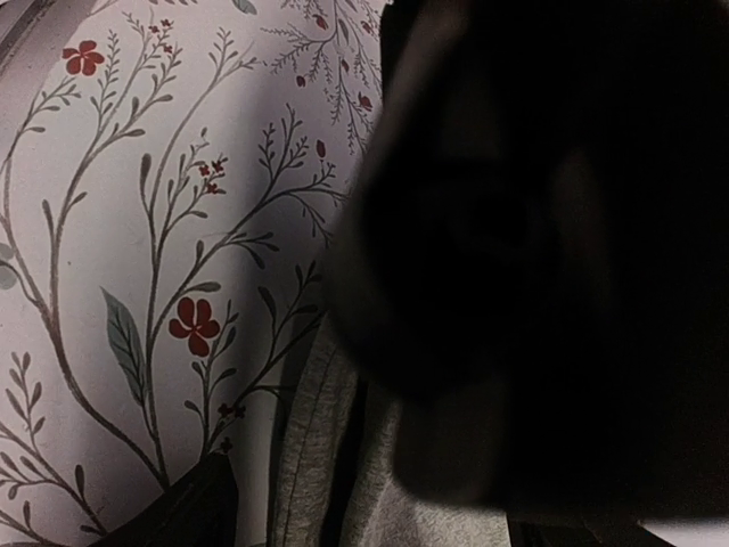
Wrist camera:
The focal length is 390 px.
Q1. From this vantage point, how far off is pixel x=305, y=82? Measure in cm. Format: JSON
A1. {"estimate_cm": 16.7}

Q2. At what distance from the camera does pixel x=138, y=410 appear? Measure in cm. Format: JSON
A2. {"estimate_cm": 8.3}

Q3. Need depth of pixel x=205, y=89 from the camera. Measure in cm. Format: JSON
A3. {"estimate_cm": 12.2}

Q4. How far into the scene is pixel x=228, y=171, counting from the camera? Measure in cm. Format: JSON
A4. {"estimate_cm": 12.4}

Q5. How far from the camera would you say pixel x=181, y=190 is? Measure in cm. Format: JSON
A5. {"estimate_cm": 10.9}

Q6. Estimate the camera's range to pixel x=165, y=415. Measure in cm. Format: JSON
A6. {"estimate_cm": 8.9}

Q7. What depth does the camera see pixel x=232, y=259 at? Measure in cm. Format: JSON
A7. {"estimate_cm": 11.8}

